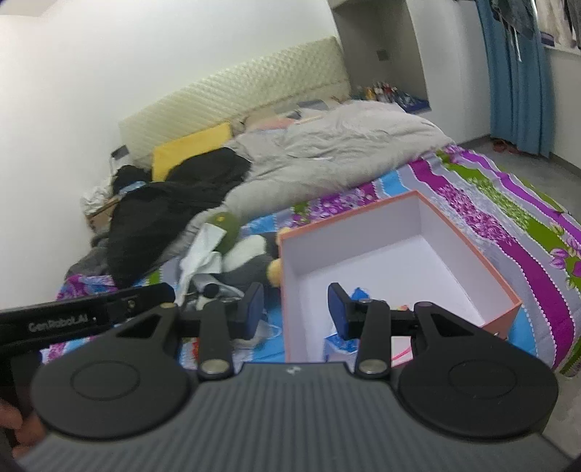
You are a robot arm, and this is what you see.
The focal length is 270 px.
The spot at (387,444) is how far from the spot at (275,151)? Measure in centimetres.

114.7 cm

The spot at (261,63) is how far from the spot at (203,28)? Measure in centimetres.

55.3 cm

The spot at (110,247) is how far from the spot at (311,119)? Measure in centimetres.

107.9 cm

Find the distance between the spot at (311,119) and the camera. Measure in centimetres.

129.5 cm

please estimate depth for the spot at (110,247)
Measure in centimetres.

76.3 cm

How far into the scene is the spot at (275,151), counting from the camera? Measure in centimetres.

112.1 cm

